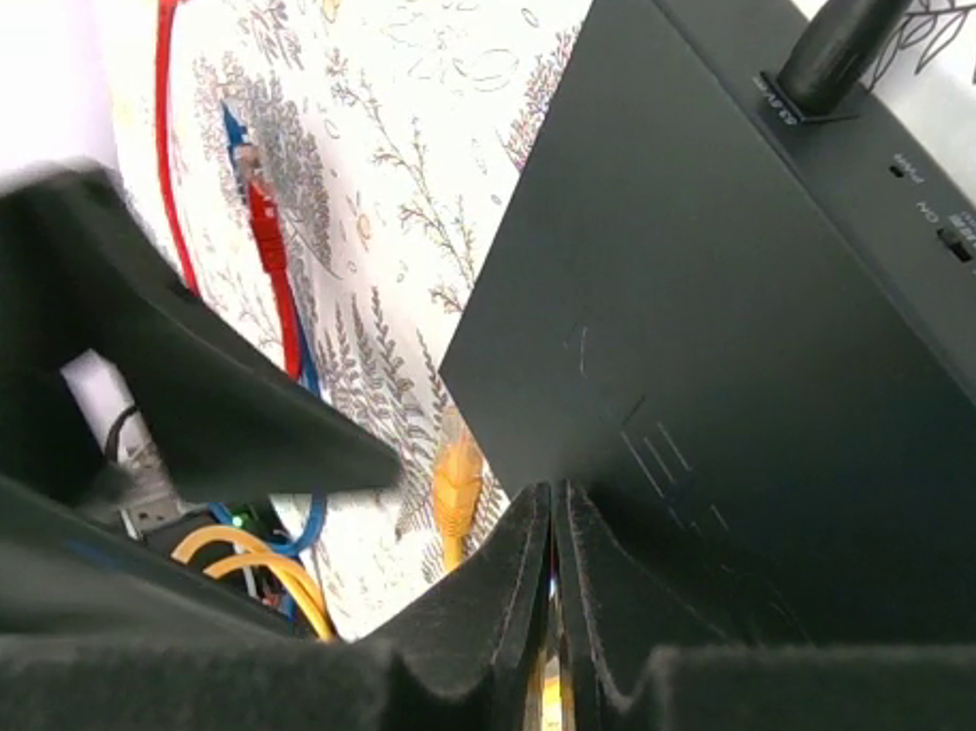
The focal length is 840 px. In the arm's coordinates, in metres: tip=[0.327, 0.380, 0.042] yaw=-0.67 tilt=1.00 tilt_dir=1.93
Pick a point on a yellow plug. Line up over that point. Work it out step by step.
Yellow plug: at (460, 456)
Going straight down, the gripper lands at: (674, 453)
Error right in the image: about -0.082 m
Error up in the image: about -0.035 m
Image right, in the arm's axes = (cos(yaw), sin(yaw)) = (cos(-0.67), sin(-0.67)) = (0.784, -0.621)
Image up, in the arm's axes = (-sin(yaw), cos(yaw)) = (0.621, 0.784)
Move = error right * image right + error up * image up = -0.082 * (0.784, -0.621) + (-0.035) * (0.621, 0.784) = (-0.086, 0.023) m
Goal = tip + move = (0.327, 0.380) + (-0.086, 0.023) = (0.241, 0.403) m
Length of the move = sqrt((-0.086)^2 + 0.023^2) = 0.089 m
Already lined up (within 0.02 m)? 0.089 >= 0.02, so no
